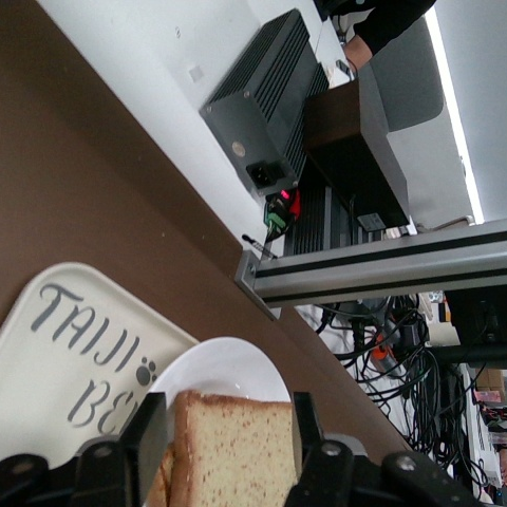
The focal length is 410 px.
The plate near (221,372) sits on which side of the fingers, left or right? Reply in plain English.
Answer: With the gripper as reference, the plate near (221,372) sits to the left.
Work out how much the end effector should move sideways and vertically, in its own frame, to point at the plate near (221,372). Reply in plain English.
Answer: In the gripper's frame, pointing the fingers straight at the plate near (221,372) calls for a shift of 0.7 inches left and 1.7 inches down.
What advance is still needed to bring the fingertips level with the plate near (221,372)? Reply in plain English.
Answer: Along the tool axis, the plate near (221,372) sits beyond the tool tip by 6.4 inches.
